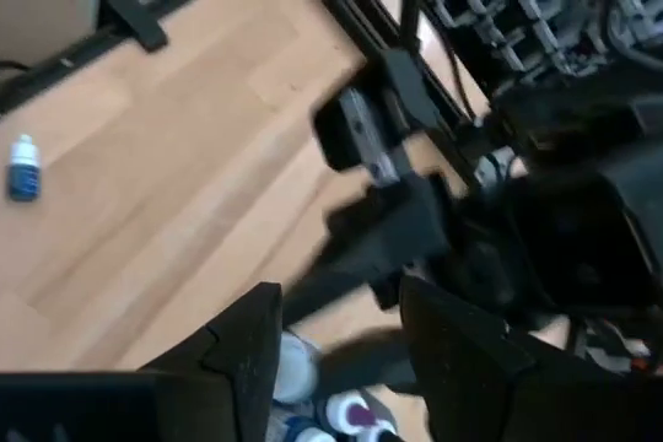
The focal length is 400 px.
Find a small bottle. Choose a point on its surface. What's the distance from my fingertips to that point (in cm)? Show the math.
Where the fingertips would meet: pixel (342, 291), depth ~ 10.9 cm
Small bottle: pixel (25, 157), depth ~ 27.6 cm
Ahead = object depth - fingertip depth = 27.6 - 10.9 = 16.7 cm
Right of the fingertips ~ -20.6 cm
Down from the fingertips ~ -6.5 cm
Total distance = sqrt(ahead**2 + right**2 + down**2) = sqrt(16.7**2 + (-20.6)**2 + (-6.5)**2) = 27.3 cm
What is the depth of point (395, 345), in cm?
13.6
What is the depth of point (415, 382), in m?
0.132
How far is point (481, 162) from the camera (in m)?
0.572
